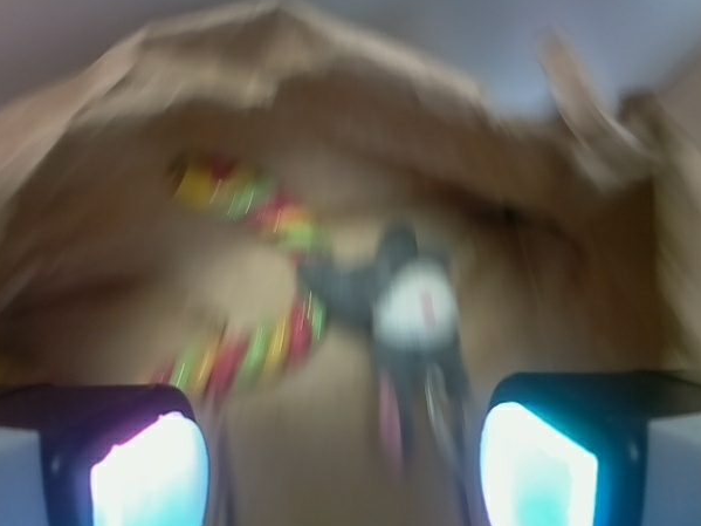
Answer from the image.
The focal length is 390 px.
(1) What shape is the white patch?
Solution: Roughly round
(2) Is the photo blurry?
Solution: Yes, it's quite blurry.
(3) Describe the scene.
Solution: The blurry view looks into what seems to be an open, crumpled brown paper bag. Inside are a dark grey object with a white patch and some striped, multicoloured rope-like pieces. Two gripper fingers with brightly glowing pads show at the bottom corners.
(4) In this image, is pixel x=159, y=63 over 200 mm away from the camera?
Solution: Nope.
